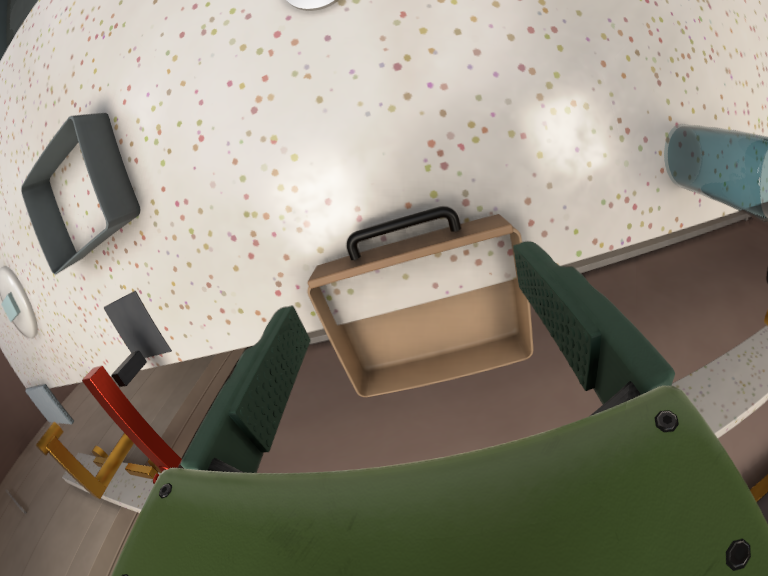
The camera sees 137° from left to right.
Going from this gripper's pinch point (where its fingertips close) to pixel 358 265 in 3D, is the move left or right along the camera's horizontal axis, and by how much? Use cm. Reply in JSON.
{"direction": "left", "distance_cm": 3.1}

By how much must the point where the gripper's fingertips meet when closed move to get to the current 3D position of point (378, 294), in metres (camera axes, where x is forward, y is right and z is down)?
(0.175, -0.015, 0.002)

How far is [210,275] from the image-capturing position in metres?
0.320

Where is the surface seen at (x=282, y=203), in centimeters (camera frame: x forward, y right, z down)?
(28.3, -9.5, -7.9)

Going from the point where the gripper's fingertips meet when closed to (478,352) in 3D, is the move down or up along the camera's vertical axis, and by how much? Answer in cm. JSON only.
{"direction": "down", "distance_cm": 7.0}

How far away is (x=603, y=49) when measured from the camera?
194 mm

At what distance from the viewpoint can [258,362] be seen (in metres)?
0.112

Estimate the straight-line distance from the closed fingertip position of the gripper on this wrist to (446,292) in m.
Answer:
0.179

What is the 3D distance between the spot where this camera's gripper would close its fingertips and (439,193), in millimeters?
160

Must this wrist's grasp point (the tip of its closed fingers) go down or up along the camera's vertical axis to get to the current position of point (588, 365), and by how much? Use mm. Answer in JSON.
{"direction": "down", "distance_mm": 17}

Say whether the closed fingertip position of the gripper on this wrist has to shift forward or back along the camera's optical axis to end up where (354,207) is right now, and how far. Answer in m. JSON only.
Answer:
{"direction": "forward", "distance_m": 0.137}

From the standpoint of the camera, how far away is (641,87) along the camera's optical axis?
203 millimetres

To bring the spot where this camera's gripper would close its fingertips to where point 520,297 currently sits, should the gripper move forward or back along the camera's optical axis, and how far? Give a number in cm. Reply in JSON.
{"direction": "forward", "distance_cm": 16.3}

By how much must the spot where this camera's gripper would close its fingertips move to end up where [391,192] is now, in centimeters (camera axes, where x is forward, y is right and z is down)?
(12.9, -0.3, -8.8)

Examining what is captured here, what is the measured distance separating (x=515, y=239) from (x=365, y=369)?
23.3 centimetres

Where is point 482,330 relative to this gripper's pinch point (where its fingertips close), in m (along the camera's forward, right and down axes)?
(0.212, 0.105, 0.045)

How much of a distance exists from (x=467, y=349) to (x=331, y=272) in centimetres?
19.0

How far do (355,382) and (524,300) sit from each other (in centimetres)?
20.0

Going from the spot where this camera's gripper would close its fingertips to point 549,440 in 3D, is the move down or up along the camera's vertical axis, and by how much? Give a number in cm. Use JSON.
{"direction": "down", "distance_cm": 1.9}

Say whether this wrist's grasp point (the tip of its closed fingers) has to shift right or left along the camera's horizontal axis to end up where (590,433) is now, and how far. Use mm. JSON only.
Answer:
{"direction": "right", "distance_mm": 21}
